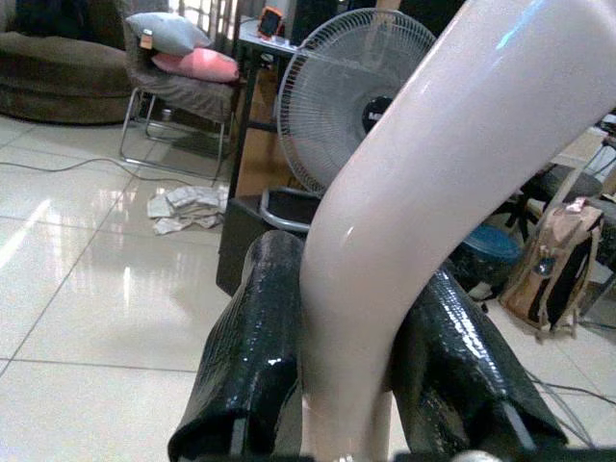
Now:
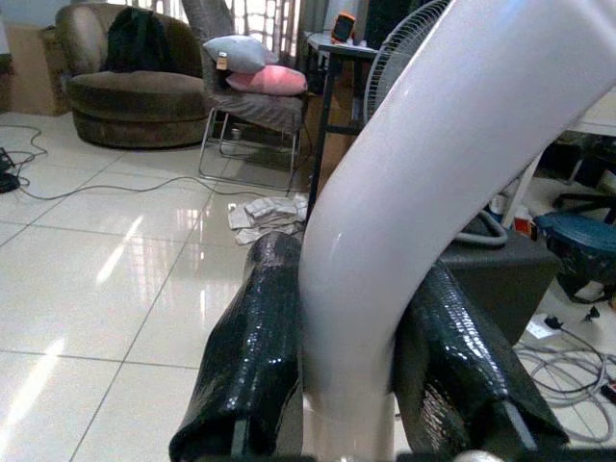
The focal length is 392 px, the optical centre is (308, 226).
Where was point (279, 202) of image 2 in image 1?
[201, 192]
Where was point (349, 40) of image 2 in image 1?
[273, 37]
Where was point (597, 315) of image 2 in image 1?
[485, 311]
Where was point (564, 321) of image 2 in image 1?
hidden
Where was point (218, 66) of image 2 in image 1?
[142, 44]
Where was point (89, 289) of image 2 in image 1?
out of view
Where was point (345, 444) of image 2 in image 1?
moved
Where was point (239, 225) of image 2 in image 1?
[158, 214]
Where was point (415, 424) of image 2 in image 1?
on the gripper
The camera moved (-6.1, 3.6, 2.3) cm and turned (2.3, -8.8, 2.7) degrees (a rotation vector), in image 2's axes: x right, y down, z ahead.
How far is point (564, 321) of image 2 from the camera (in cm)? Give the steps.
In image 1: hidden, so can't triangulate
Depth by eye ≈ 109.3 cm
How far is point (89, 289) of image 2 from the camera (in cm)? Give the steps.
In image 1: out of view, so can't triangulate
Depth by eye ≈ 102.4 cm
